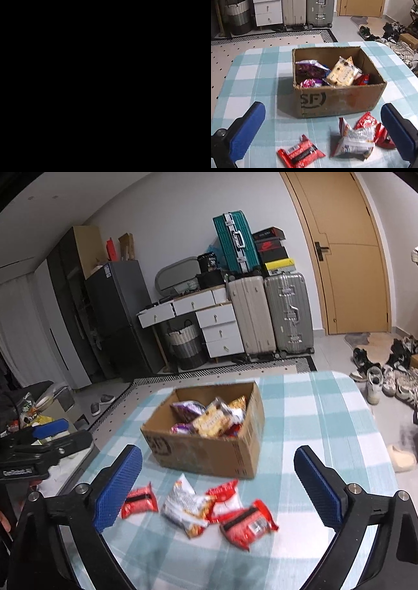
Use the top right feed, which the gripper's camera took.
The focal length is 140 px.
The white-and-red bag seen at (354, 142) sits 0.285 meters from the camera.
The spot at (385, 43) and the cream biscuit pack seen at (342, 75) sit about 1.669 meters from each other.
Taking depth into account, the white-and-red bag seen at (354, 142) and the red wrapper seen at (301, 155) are 0.123 meters apart.
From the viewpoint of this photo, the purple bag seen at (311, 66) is 0.417 meters away.
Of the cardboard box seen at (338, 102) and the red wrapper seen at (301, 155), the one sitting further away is the cardboard box.
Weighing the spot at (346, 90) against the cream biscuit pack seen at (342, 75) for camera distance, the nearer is the spot at (346, 90).
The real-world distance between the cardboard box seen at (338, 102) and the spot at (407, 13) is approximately 2.659 meters.
